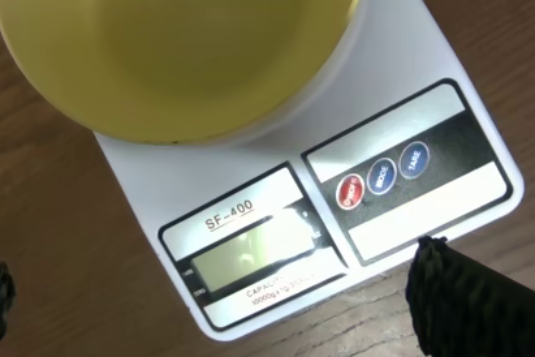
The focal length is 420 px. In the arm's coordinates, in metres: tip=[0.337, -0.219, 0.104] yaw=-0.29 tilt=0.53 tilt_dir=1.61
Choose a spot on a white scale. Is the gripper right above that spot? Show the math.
White scale: at (285, 213)
Going straight down, the gripper lands at: (246, 210)
Gap right in the picture ~ 0.016 m
Gap up in the picture ~ -0.001 m
Picture right, in the arm's axes = (cos(yaw), sin(yaw)) = (cos(-0.29), sin(-0.29)) = (0.958, -0.286)
Picture up, in the arm's axes = (-sin(yaw), cos(yaw)) = (0.286, 0.958)
Move = gap right * picture right + gap up * picture up = 0.016 * (0.958, -0.286) + (-0.001) * (0.286, 0.958) = (0.015, -0.006) m
New position = tip + move = (0.337, -0.219) + (0.015, -0.006) = (0.352, -0.225) m
Distance to move = sqrt(0.015**2 + (-0.006)**2) = 0.016 m
Lined up (within 0.02 m)? 0.016 < 0.02, so yes
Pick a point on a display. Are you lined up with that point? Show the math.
Display: at (271, 244)
Going straight down, the gripper lands at: (246, 210)
Gap right in the picture ~ 0.011 m
Gap up in the picture ~ -0.015 m
Picture right, in the arm's axes = (cos(yaw), sin(yaw)) = (cos(-0.29), sin(-0.29)) = (0.958, -0.286)
Picture up, in the arm's axes = (-sin(yaw), cos(yaw)) = (0.286, 0.958)
Move = gap right * picture right + gap up * picture up = 0.011 * (0.958, -0.286) + (-0.015) * (0.286, 0.958) = (0.006, -0.018) m
New position = tip + move = (0.337, -0.219) + (0.006, -0.018) = (0.343, -0.237) m
Distance to move = sqrt(0.006**2 + (-0.018)**2) = 0.019 m
Lined up (within 0.02 m)? 0.019 < 0.02, so yes
